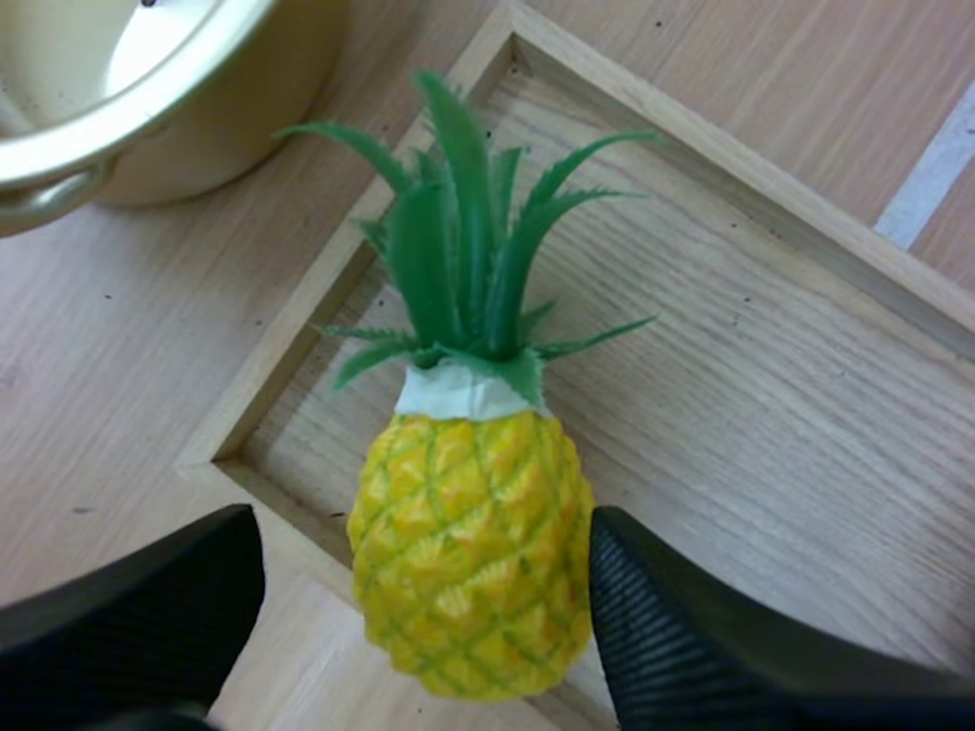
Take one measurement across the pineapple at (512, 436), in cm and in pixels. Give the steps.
Real size ≈ 11.7 cm
Opposite edges: (468, 108), (547, 688)
Apparent size = sqrt((547 - 468)^2 + (688 - 108)^2) = 585 px
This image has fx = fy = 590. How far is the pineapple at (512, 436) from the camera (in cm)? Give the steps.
Distance = focal length * real size / apparent size = 590 * 11.7 / 585 = 11.8 cm
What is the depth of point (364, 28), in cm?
18.7
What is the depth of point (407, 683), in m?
0.178
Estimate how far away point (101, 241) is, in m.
0.191
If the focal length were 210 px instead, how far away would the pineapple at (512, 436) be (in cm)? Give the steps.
Distance = focal length * real size / apparent size = 210 * 11.7 / 585 = 4.2 cm
